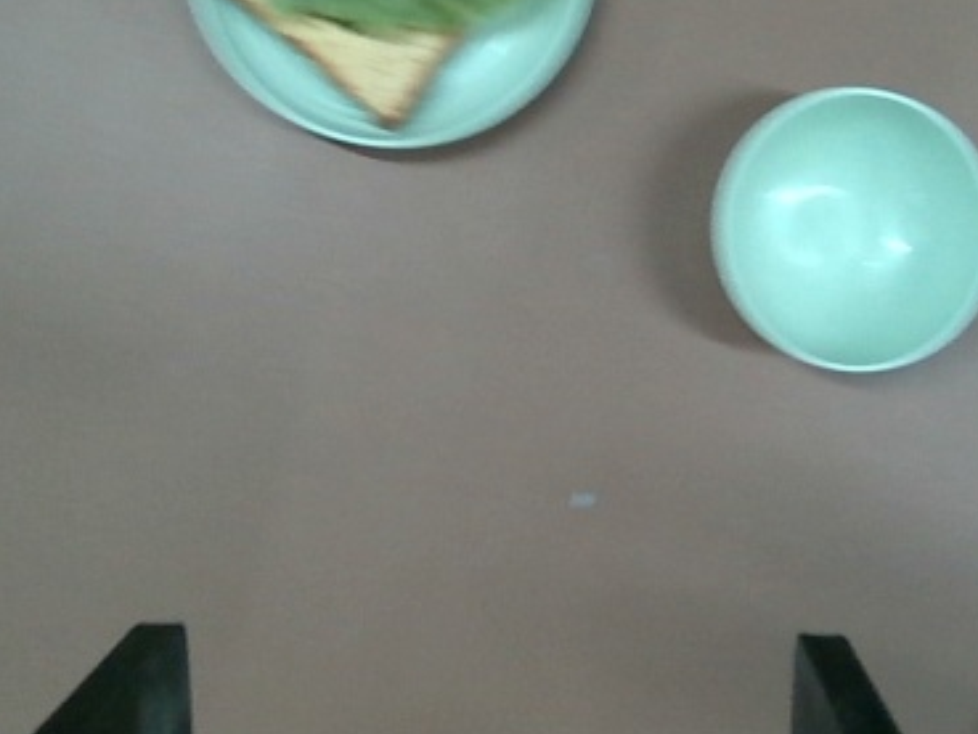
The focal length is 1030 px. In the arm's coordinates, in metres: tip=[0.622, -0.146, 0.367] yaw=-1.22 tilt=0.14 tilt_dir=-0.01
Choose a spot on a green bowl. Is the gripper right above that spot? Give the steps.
Green bowl: at (860, 226)
Going straight down, the gripper lands at: (505, 451)
Offset right in the picture: about 0.185 m
Offset up in the picture: about 0.111 m
Picture right, in the arm's axes = (cos(yaw), sin(yaw)) = (cos(-1.22), sin(-1.22)) = (0.344, -0.939)
Picture up, in the arm's axes = (-sin(yaw), cos(yaw)) = (0.939, 0.344)
Move = offset right * picture right + offset up * picture up = 0.185 * (0.344, -0.939) + 0.111 * (0.939, 0.344) = (0.168, -0.136) m
Target = tip + move = (0.622, -0.146) + (0.168, -0.136) = (0.790, -0.282) m
Distance to move = sqrt(0.168^2 + (-0.136)^2) = 0.216 m
Lined up (within 0.02 m)? 0.216 >= 0.02, so no
